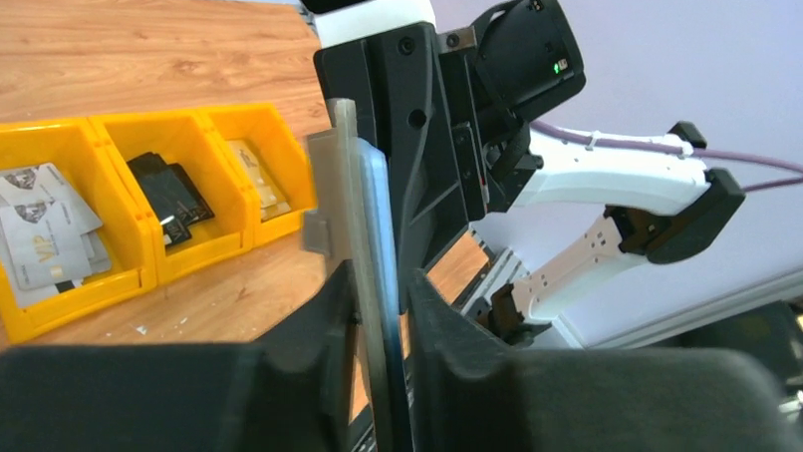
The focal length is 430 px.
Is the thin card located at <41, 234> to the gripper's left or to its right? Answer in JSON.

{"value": "left"}

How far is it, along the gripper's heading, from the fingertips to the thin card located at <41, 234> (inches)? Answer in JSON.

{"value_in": 6.1}

